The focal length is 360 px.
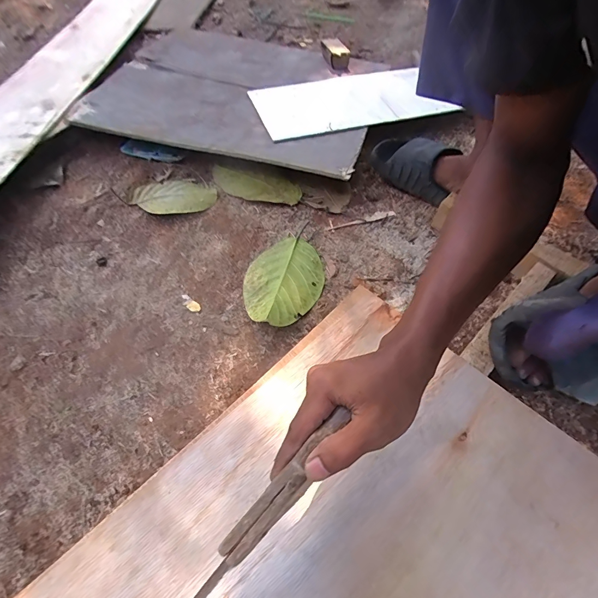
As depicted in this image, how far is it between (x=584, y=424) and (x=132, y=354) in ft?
1.981

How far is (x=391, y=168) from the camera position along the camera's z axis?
675mm

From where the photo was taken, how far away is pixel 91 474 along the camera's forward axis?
42.4 centimetres

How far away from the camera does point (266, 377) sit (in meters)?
0.419

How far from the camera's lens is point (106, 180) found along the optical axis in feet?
2.361

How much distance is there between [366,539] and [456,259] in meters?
0.272

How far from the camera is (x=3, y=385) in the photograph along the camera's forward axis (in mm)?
480

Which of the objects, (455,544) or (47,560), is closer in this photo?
(455,544)

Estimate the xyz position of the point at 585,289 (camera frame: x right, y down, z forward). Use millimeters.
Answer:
(356, -11, 448)

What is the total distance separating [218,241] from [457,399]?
1.442 feet

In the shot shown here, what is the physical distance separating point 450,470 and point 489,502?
0.043 meters

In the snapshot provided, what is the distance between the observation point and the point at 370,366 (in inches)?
11.16

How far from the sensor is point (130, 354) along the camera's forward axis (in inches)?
19.98

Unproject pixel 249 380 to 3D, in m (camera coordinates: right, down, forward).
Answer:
(-0.067, 0.111, 0.491)

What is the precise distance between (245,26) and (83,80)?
0.531 meters

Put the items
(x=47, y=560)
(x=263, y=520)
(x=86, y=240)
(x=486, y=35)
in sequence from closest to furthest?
(x=263, y=520) → (x=486, y=35) → (x=47, y=560) → (x=86, y=240)

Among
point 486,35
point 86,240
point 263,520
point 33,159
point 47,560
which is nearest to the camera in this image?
point 263,520

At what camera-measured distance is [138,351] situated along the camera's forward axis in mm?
509

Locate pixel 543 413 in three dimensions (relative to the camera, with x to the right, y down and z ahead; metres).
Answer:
(0.317, 0.148, 0.468)

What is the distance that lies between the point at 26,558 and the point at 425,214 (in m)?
0.727

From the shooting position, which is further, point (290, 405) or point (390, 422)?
point (290, 405)

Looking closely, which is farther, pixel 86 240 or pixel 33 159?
pixel 33 159

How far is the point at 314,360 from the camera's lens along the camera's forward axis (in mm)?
436
